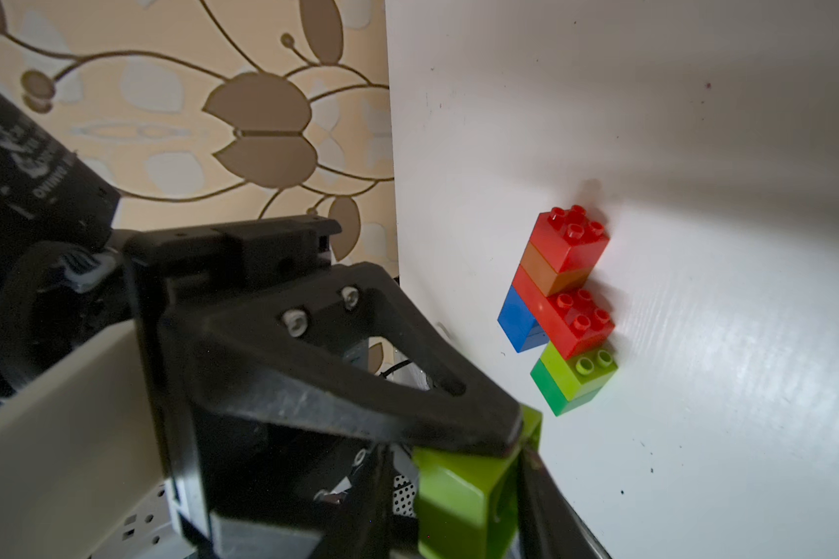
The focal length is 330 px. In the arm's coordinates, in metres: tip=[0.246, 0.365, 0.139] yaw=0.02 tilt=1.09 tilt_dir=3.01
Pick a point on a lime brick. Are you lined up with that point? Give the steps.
Lime brick: pixel (465, 503)
Spot straight below the gripper: (703, 354)
Offset right in the picture ≈ 0.012 m, after correcting for the viewing angle (in raw pixels, the point is left of the landing spot)
Offset up in the picture ≈ 0.003 m
Picture right, in the arm's axes = (cos(yaw), sin(yaw)) = (cos(0.02), sin(0.02)) = (1.000, 0.020)
Picture up, in the arm's axes = (-sin(yaw), cos(yaw)) = (-0.020, 1.000)
Move = offset right × picture right + offset up × picture up = 0.012 × (1.000, 0.020) + 0.003 × (-0.020, 1.000) = (0.012, 0.003) m
Target = tip + move = (0.246, 0.365) + (0.012, 0.003) = (0.258, 0.368) m
Distance to move = √(0.012² + 0.003²) = 0.012 m
Lined up (within 0.02 m)? 0.012 < 0.02, so yes
